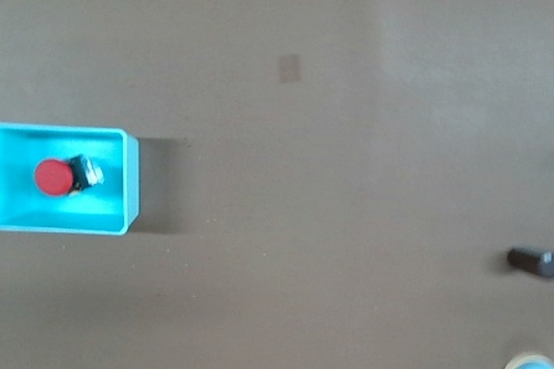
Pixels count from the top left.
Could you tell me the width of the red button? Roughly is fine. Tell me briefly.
The real width of the red button is roughly 4 centimetres.
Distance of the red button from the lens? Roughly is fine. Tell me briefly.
Seen from the camera, the red button lies at a depth of 48 centimetres.
